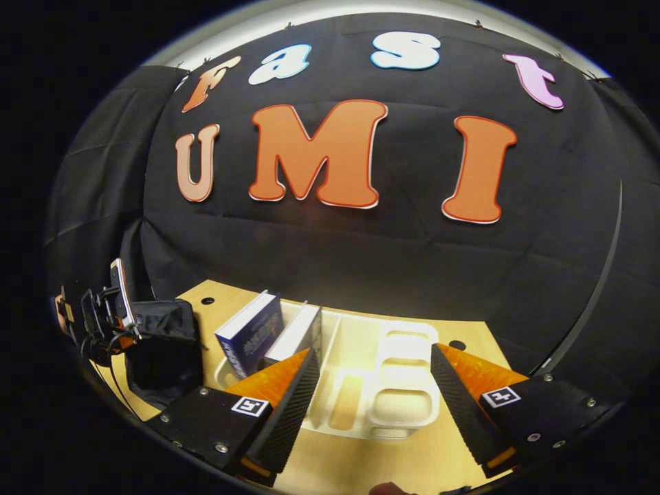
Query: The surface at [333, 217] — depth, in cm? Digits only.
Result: 54.3
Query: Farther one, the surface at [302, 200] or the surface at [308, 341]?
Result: surface at [302, 200]
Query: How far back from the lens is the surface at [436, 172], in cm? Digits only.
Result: 42.3
